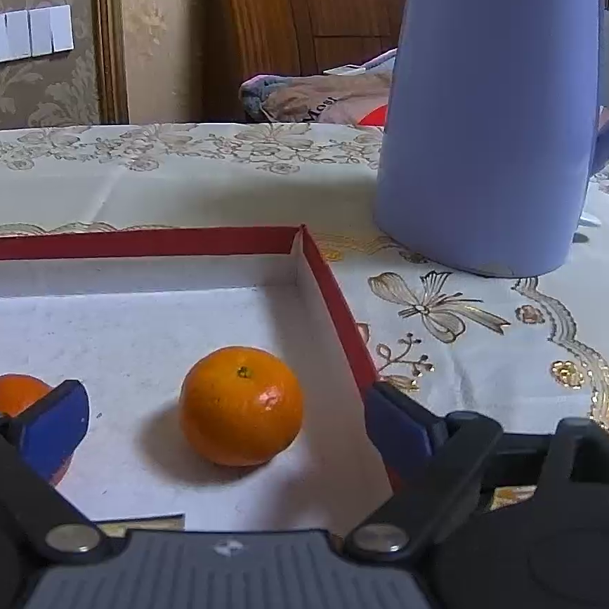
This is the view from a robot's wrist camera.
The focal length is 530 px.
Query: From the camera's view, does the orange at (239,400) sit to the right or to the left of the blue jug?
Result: left
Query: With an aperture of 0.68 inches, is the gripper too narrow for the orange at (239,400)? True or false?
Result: true
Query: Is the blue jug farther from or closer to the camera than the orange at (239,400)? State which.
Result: farther
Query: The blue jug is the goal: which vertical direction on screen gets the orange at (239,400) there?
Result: up
